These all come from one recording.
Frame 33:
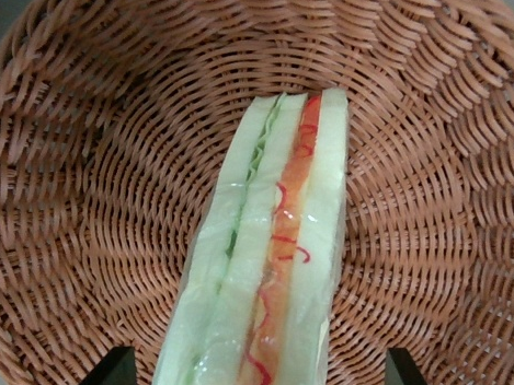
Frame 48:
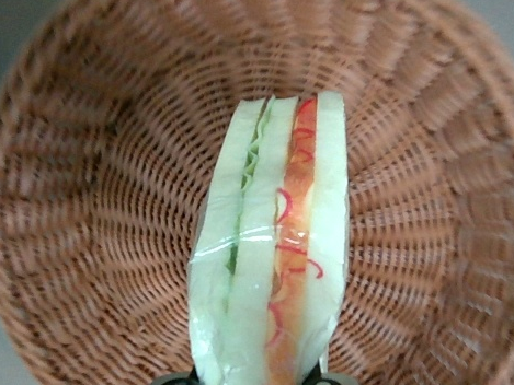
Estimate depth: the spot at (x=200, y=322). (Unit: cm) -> The estimated depth of the spot at (x=200, y=322) from the camera is 13.0cm.
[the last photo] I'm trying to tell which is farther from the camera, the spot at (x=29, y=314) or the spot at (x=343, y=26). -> From the camera's viewpoint, the farther of the spot at (x=29, y=314) and the spot at (x=343, y=26) is the spot at (x=29, y=314).
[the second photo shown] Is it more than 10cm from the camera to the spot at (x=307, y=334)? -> yes
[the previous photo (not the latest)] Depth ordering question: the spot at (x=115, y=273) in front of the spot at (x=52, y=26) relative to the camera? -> no
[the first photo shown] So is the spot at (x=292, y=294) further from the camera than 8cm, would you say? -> yes
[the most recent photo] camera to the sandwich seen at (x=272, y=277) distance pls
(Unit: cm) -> The picture puts the sandwich seen at (x=272, y=277) at a depth of 13.0cm.
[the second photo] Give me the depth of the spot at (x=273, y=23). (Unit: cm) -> The picture puts the spot at (x=273, y=23) at a depth of 22.0cm.
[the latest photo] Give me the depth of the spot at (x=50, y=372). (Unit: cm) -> The camera sees the spot at (x=50, y=372) at a depth of 24.5cm.
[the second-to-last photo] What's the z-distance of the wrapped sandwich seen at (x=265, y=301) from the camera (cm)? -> The camera sees the wrapped sandwich seen at (x=265, y=301) at a depth of 13.4cm.
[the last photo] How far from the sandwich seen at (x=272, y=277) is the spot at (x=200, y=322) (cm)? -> The vector from the spot at (x=200, y=322) to the sandwich seen at (x=272, y=277) has a length of 2.6cm.
